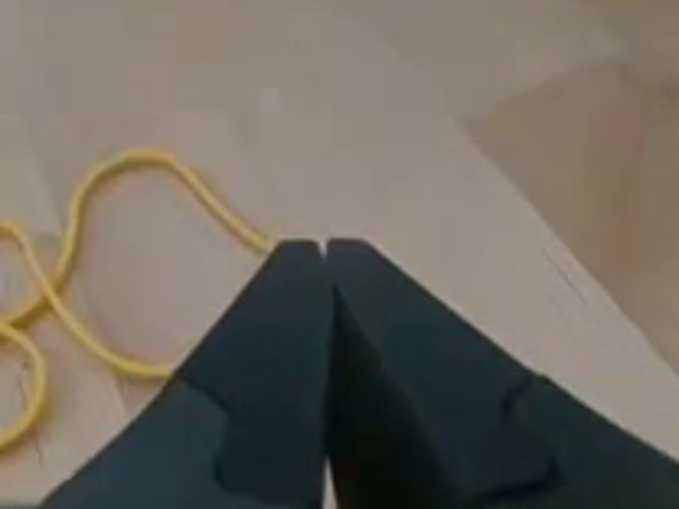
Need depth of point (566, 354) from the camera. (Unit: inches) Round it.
8
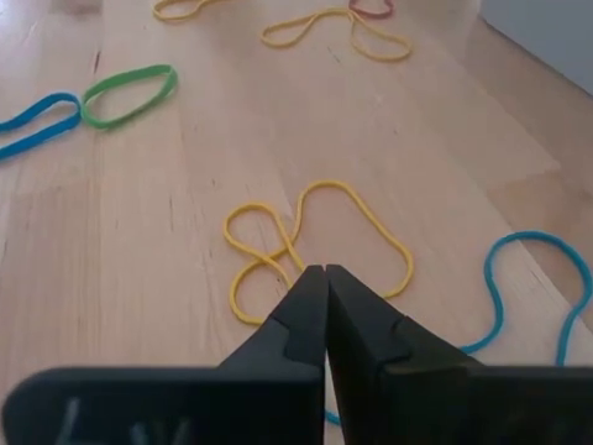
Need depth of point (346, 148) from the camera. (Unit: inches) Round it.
9
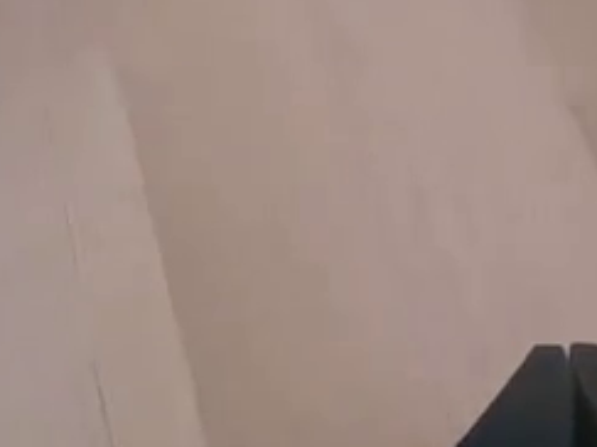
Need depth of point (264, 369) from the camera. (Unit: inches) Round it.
6
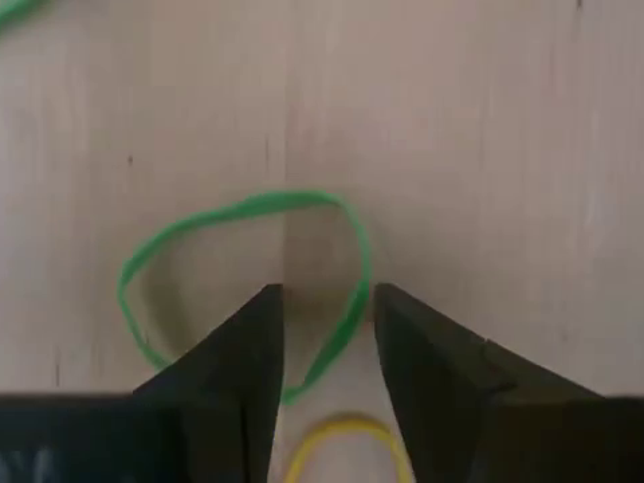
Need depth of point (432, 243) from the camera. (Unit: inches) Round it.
4
